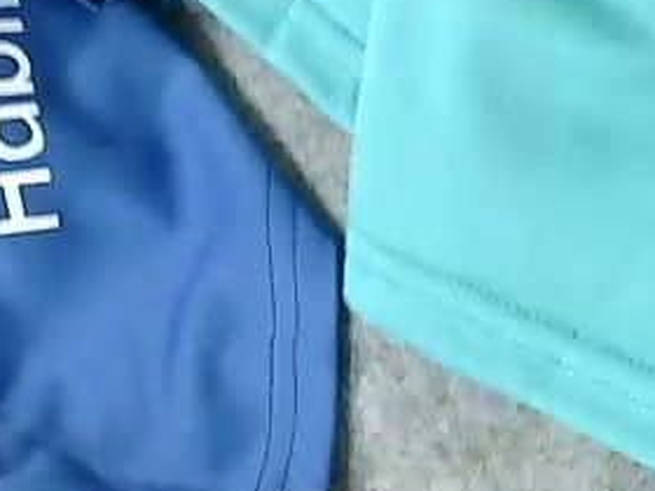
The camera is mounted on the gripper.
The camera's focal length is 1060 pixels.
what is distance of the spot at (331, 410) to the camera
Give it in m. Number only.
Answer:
0.261
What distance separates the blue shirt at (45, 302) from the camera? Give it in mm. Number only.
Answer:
281
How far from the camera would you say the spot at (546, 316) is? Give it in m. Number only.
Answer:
0.237
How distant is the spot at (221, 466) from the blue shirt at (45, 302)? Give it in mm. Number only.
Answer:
62
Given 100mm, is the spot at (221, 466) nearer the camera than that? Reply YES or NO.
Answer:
NO
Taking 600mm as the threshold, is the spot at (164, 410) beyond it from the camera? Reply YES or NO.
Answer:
NO
